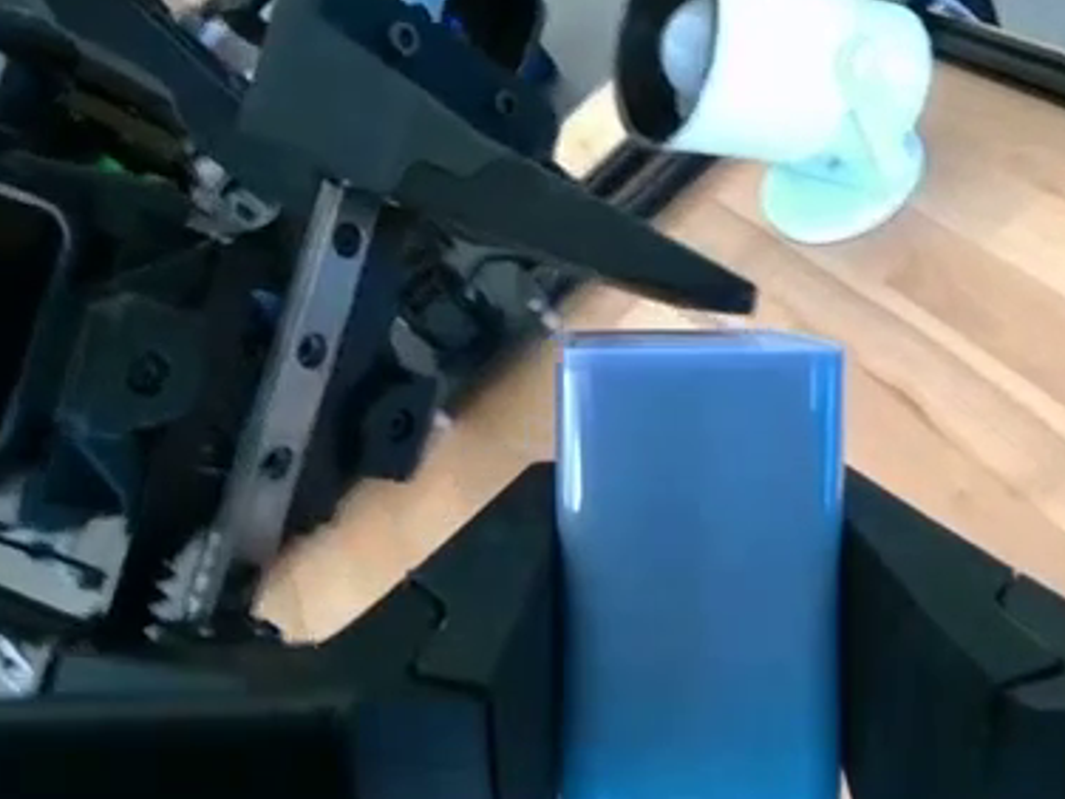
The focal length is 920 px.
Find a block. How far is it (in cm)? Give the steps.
Location: (701, 494)
Edges: (567, 596), (836, 596)
Size in the image = 836 - 567 = 269 px
Real size ≈ 2.5 cm
Distance = focal length × real size / size in the image = 920 × 2.5 / 269 = 8.6 cm
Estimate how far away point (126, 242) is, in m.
0.148
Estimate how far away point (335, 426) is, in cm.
17.2
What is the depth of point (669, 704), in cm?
8.5
